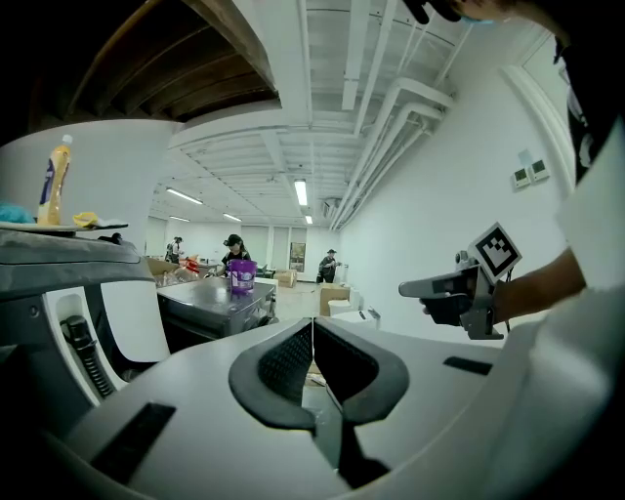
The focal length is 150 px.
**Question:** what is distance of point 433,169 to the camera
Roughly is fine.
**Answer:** 103 centimeters

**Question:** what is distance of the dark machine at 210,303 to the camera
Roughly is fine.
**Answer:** 53 centimeters

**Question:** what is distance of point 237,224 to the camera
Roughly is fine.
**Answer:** 505 centimeters

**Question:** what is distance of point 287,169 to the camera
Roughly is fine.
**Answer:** 243 centimeters

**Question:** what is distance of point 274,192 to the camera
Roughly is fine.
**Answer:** 371 centimeters

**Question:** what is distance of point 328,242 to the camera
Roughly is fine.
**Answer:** 521 centimeters

